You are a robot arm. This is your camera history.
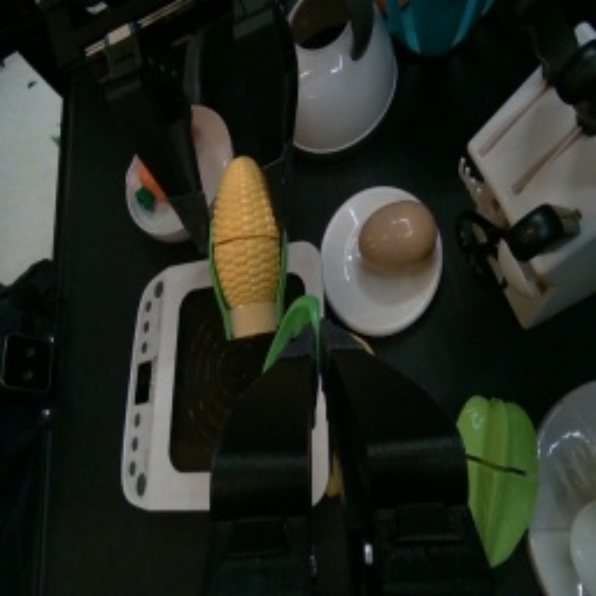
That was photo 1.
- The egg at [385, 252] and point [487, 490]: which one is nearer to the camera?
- point [487, 490]
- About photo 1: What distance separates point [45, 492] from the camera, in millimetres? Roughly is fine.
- around 330 millimetres
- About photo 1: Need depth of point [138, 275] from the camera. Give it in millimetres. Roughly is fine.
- around 372 millimetres
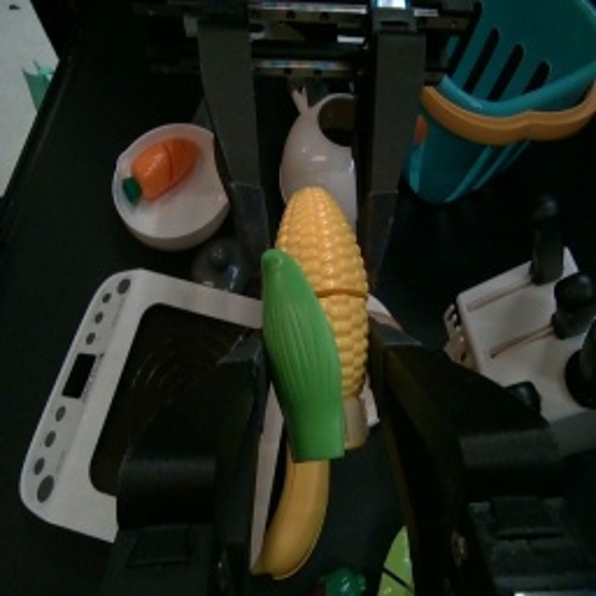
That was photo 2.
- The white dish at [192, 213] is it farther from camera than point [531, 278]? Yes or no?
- yes
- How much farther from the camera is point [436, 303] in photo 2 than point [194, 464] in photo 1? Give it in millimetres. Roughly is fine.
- 63 millimetres
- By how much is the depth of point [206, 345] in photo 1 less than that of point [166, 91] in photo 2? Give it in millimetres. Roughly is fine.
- 150 millimetres
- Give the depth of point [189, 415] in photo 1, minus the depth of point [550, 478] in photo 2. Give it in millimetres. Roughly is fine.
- 211 millimetres
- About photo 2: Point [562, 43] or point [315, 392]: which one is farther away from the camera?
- point [562, 43]
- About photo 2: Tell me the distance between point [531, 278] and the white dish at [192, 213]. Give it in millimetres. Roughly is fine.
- around 282 millimetres
